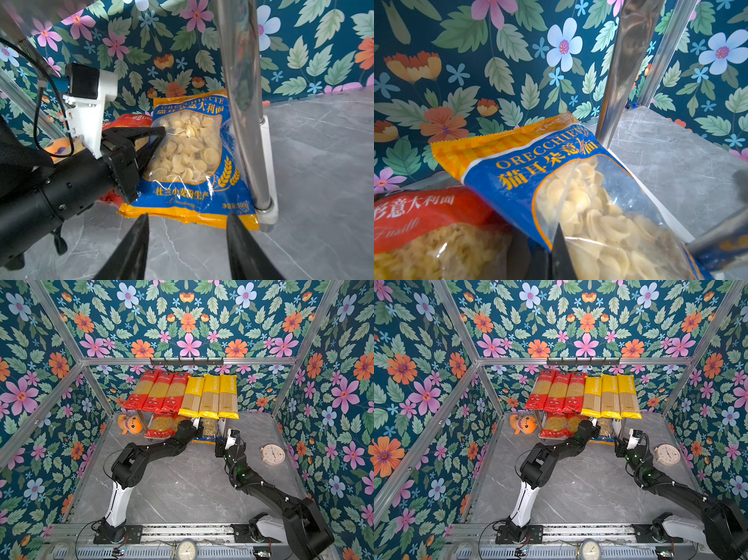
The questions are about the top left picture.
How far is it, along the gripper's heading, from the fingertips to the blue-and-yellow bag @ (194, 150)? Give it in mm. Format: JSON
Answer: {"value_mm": 145}
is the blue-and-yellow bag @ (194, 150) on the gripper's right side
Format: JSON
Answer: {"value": true}
